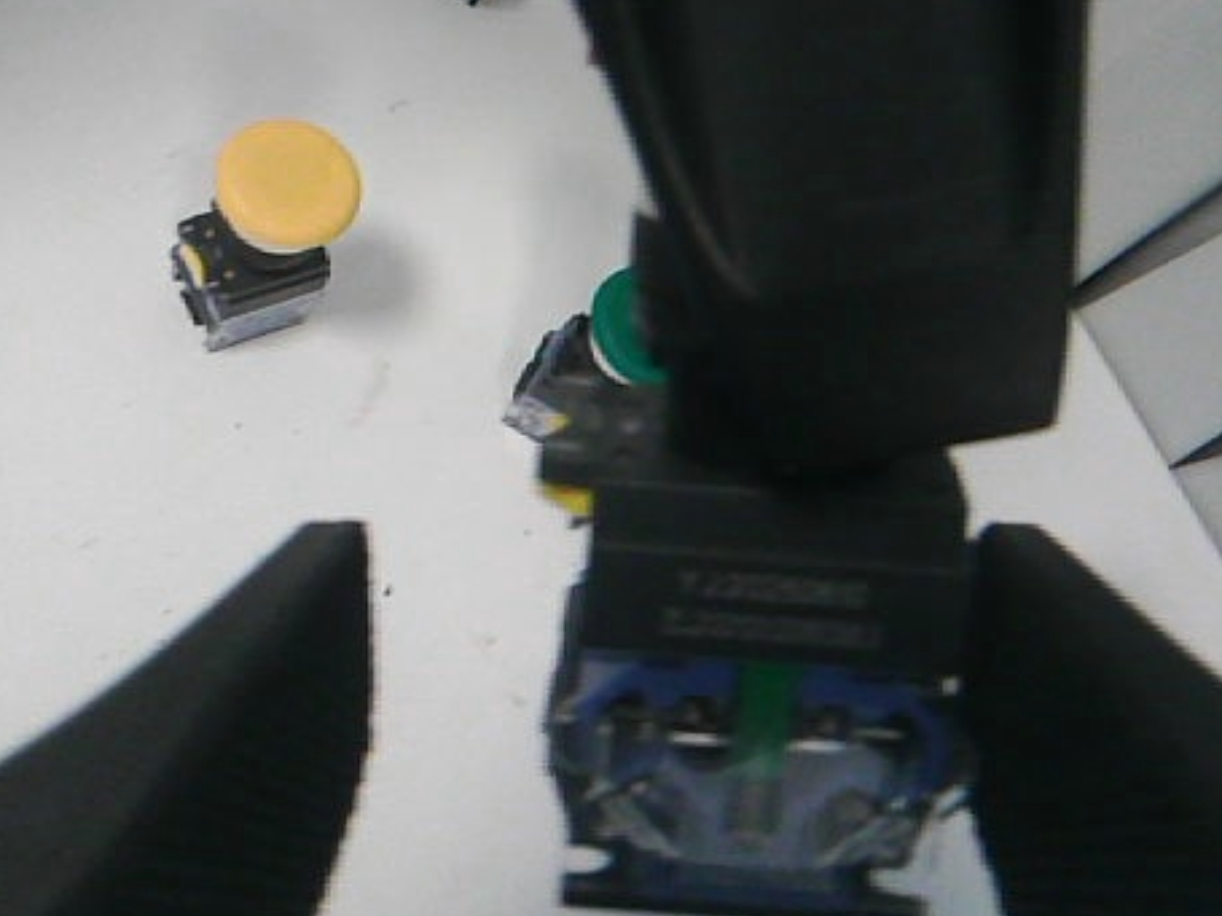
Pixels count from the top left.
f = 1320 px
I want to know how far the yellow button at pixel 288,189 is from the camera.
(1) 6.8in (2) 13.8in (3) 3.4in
(2) 13.8in

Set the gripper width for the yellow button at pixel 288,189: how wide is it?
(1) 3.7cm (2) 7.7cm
(1) 3.7cm

